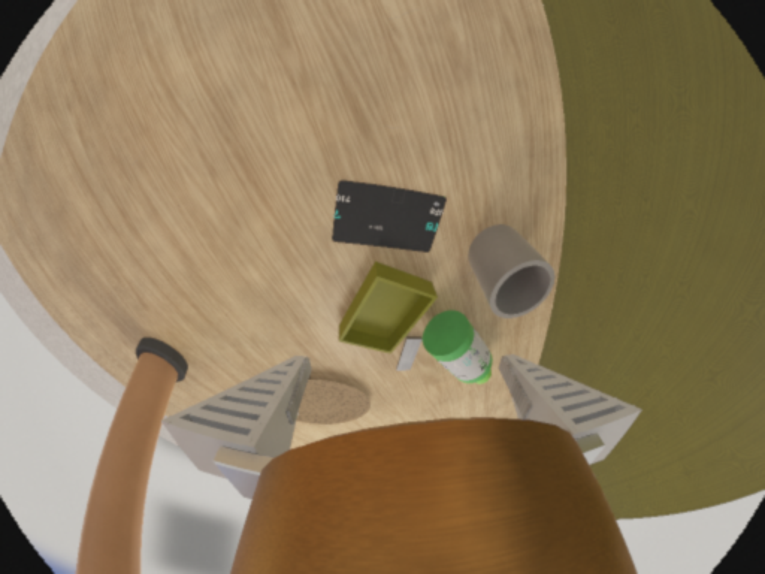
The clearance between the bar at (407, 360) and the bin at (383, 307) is 1.7 centimeters.
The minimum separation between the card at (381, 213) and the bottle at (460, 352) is 7.8 centimeters.
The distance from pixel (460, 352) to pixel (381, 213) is 15.0 centimeters.
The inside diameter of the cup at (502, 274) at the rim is 5.1 centimeters.
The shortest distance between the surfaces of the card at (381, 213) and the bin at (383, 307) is 1.5 centimeters.
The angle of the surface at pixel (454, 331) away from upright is 0°.
